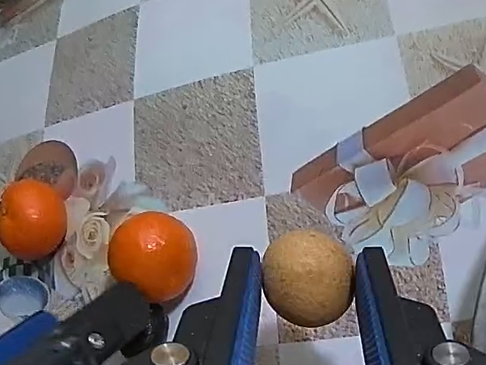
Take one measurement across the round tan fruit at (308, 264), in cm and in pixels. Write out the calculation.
Actual size ≈ 2.6 cm
Edge pixels: (308, 228), (308, 328)
Apparent size = 328 − 228 = 100 px
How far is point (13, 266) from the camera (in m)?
0.234
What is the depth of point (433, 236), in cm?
17.9
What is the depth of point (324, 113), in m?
0.210
